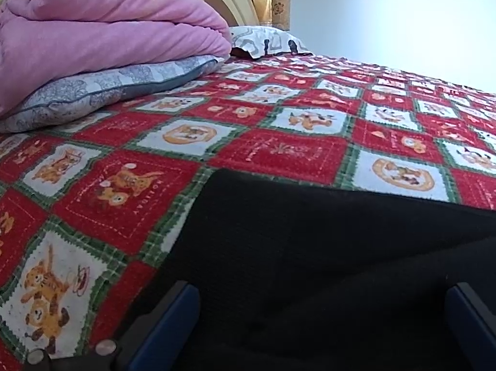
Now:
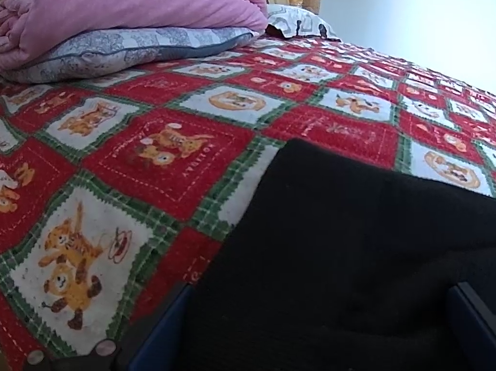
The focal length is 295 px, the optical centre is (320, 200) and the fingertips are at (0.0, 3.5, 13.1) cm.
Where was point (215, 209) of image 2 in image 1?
[159, 241]
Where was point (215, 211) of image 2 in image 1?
[159, 243]
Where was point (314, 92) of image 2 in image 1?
[268, 114]
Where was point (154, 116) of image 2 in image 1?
[113, 158]
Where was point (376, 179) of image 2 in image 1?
[292, 201]
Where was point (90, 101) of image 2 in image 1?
[60, 148]
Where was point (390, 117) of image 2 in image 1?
[343, 128]
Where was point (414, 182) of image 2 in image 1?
[336, 197]
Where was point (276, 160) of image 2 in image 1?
[201, 193]
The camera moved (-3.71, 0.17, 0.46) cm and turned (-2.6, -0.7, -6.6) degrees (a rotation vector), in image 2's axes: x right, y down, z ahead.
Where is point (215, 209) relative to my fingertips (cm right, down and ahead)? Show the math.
Match in image 1: (159, 241)
Lens distortion: too large to triangulate
Estimated depth ≈ 14.4 cm
Right of the camera ≈ -5.3 cm
Down from the camera ≈ 0.4 cm
From the fingertips = (right, down, depth) − fingertips = (-5.3, 0.4, 14.4) − (0.0, 3.5, 13.1) = (-5.3, -3.1, 1.3) cm
Would closing now pinch that exact spot? no
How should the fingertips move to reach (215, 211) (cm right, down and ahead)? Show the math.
Match in image 1: (159, 243)
Lens distortion: too large to triangulate
Estimated depth ≈ 14.3 cm
Right of the camera ≈ -5.3 cm
Down from the camera ≈ 0.5 cm
From the fingertips = (right, down, depth) − fingertips = (-5.3, 0.5, 14.3) − (0.0, 3.5, 13.1) = (-5.3, -3.0, 1.2) cm
Would closing now pinch that exact spot? no
